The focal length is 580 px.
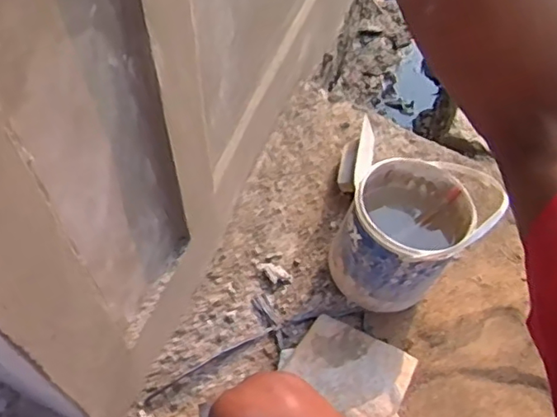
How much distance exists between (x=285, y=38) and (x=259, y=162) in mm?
223

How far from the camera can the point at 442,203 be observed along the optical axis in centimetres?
90.6

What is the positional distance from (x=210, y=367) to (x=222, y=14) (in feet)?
1.63

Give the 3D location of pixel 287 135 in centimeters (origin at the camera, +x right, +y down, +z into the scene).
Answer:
(1.7, -13.9, 110.6)

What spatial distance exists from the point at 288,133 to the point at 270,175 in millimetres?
102

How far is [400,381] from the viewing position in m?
0.81

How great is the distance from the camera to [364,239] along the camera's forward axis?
83.9 centimetres

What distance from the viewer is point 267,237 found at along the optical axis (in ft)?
3.27

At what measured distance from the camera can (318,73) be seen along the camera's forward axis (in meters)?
1.26

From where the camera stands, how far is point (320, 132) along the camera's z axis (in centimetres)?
111.4

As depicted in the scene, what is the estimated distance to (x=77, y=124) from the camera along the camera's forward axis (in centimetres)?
47.7

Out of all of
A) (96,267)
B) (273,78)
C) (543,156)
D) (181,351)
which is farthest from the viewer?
(273,78)

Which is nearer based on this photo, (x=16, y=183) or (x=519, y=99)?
(x=519, y=99)

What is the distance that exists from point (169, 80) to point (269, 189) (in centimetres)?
47.8

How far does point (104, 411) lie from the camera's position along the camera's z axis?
69.0 centimetres

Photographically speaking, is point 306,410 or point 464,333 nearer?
point 306,410

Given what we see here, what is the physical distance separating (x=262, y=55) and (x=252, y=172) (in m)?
0.22

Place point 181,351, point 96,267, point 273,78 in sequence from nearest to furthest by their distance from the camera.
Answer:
point 96,267, point 181,351, point 273,78

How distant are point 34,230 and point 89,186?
9.5cm

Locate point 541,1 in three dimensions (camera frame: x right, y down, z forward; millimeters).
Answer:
(124, -98, 277)

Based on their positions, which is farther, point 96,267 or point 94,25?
point 96,267

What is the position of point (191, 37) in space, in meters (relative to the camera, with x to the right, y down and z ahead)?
(-0.092, -0.181, 0.612)

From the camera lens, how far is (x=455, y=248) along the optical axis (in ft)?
2.61
